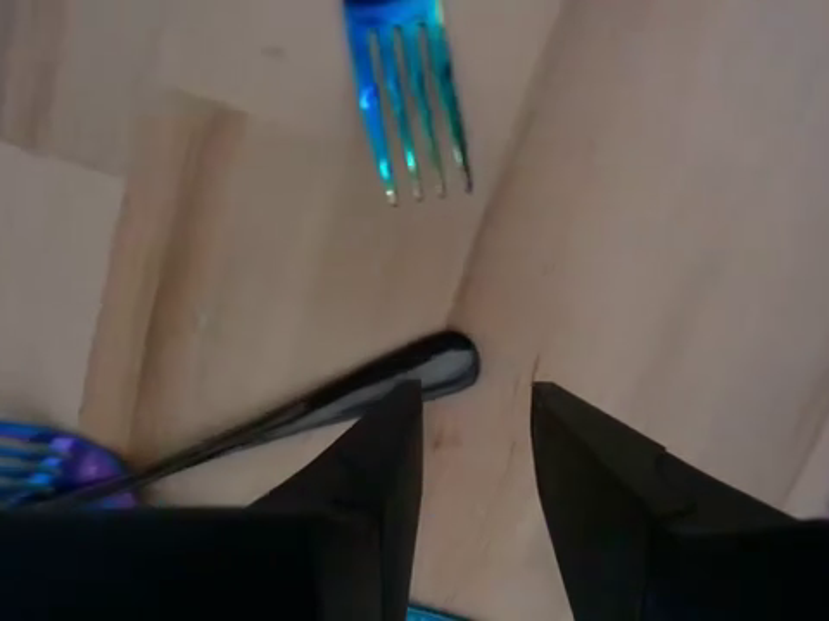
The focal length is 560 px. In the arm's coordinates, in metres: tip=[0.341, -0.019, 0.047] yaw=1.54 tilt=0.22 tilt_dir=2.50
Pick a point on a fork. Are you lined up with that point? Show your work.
Fork: pixel (387, 45)
Going straight down, the gripper lands at: (449, 350)
Offset right in the image ≈ -0.018 m
Offset up in the image ≈ 0.081 m
Image right, in the arm's axes = (cos(yaw), sin(yaw)) = (cos(1.54), sin(1.54)) = (0.031, 1.000)
Image up, in the arm's axes = (-sin(yaw), cos(yaw)) = (-1.000, 0.031)
Move = offset right × image right + offset up × image up = -0.018 × (0.031, 1.000) + 0.081 × (-1.000, 0.031) = (-0.082, -0.015) m
New position = tip + move = (0.341, -0.019) + (-0.082, -0.015) = (0.259, -0.034) m
Distance to move = √((-0.082)² + (-0.015)²) = 0.083 m
Lined up (within 0.02 m)? 0.083 ≥ 0.02, so no
